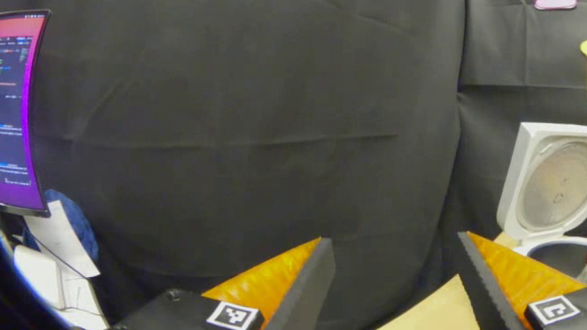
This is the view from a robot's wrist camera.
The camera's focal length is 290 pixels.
Q: Which is closest to the camera between point (360,158) and point (230,188)?
a) point (230,188) b) point (360,158)
A: a)
Q: Which has the larger distance to the camera, point (459,160) or point (306,237)?
a) point (459,160) b) point (306,237)
A: a)
Q: Is point (391,65) more distant from the camera than 2000 mm?
a) No b) Yes
A: a)
Q: At what distance from the camera does point (420,7) appear?
a) 2479 mm b) 901 mm c) 543 mm d) 1494 mm
A: b)
Q: Find the distance between point (347,248) and the camera.
a) 649 mm b) 981 mm
A: b)
Q: How much is the distance from point (391,65) to point (230,188)?
a) 281 mm b) 705 mm c) 445 mm
A: b)
